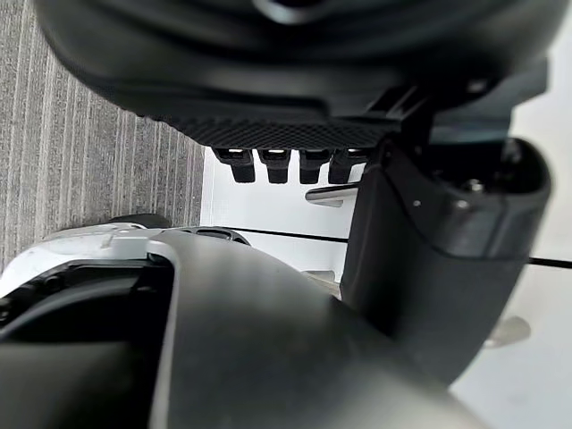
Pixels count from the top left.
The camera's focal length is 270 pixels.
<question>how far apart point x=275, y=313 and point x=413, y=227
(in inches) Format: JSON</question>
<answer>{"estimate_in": 1.3}</answer>
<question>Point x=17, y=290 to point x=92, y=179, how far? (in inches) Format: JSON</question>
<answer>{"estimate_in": 20.5}</answer>
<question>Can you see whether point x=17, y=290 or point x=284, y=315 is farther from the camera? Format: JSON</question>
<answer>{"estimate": "point x=17, y=290"}</answer>
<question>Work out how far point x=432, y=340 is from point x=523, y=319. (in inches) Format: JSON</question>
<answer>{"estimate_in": 3.4}</answer>
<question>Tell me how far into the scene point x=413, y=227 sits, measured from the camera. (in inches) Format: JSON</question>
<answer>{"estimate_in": 1.8}</answer>
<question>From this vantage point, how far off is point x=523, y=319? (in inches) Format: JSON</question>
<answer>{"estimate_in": 4.2}</answer>
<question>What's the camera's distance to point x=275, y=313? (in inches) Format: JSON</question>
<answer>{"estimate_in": 2.2}</answer>
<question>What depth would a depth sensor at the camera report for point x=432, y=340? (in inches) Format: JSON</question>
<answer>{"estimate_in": 2.0}</answer>
